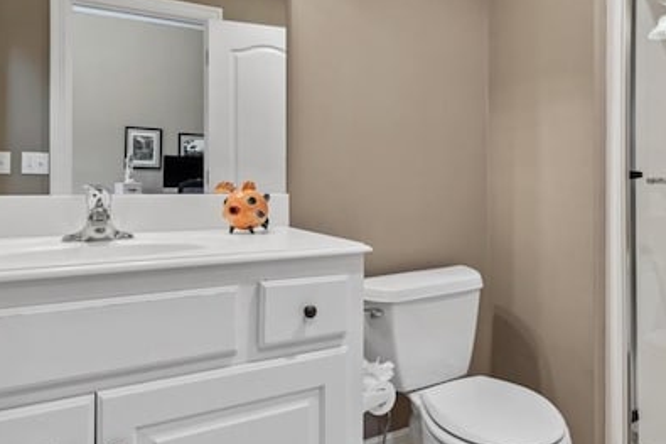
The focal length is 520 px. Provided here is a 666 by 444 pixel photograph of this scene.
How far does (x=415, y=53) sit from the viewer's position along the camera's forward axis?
6.07ft

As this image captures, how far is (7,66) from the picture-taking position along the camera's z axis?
1374mm

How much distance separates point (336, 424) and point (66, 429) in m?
0.50

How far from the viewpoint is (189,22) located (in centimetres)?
155

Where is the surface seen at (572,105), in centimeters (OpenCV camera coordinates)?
(80, -39, 165)

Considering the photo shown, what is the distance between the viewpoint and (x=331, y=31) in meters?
1.70

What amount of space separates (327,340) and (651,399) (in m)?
1.21

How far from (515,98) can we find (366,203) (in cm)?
69

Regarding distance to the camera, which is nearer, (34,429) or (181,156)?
(34,429)

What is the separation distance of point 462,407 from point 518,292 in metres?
0.61

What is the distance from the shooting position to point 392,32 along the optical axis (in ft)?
5.91

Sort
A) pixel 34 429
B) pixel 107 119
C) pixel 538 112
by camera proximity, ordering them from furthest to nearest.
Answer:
pixel 538 112 > pixel 107 119 > pixel 34 429

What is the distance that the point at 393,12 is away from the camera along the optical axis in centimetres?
180

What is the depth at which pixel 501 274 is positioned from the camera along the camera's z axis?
1972 mm

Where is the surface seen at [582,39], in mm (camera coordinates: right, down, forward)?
(815, -595, 1593)

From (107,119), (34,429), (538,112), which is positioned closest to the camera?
(34,429)

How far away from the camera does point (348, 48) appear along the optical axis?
68.3 inches

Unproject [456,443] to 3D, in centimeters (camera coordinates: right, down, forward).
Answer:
(31, 55, 132)

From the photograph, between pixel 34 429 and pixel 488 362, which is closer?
pixel 34 429

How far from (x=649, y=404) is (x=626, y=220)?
61 centimetres

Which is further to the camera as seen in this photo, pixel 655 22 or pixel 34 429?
pixel 655 22

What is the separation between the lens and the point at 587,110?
62.6 inches

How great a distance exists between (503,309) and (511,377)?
249 millimetres
